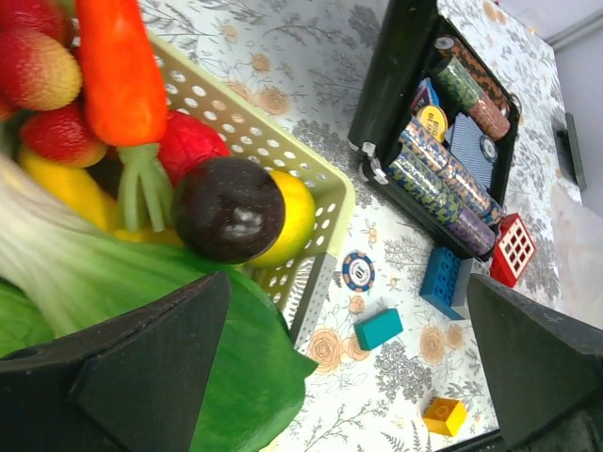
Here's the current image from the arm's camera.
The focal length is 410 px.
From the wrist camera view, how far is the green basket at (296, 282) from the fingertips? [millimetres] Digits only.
153
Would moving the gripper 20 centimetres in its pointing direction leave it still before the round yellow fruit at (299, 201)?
No.
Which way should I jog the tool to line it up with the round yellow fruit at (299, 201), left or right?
left
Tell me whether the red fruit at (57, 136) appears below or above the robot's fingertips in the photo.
Above.
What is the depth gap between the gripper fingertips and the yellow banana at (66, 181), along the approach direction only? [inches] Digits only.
4
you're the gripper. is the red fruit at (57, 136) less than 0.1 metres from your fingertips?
No.
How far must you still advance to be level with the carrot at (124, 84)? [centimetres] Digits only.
11
